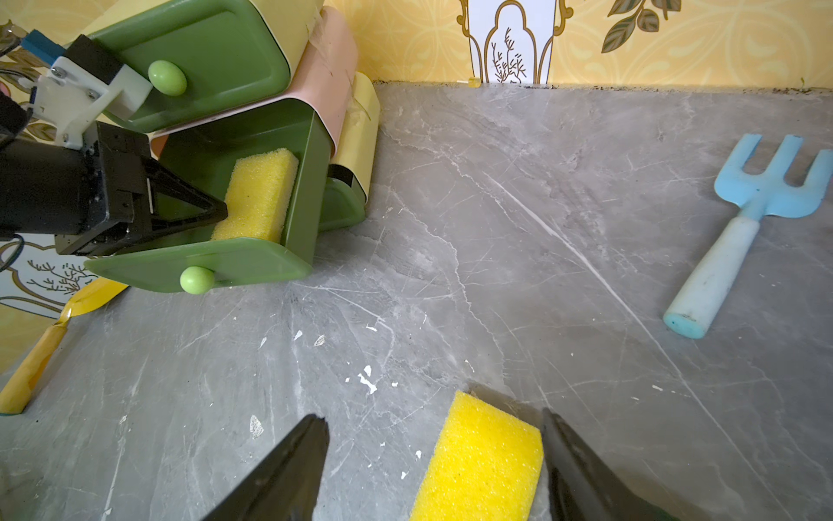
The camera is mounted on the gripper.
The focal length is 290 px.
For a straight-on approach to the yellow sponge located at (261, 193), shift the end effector 15.3 centimeters left and 2.1 centimeters up.
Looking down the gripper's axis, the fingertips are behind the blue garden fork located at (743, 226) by 15.8 centimeters.
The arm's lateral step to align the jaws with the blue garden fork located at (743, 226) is 25.0 centimeters right.
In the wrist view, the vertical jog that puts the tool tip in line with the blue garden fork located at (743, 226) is 0.9 centimeters up.
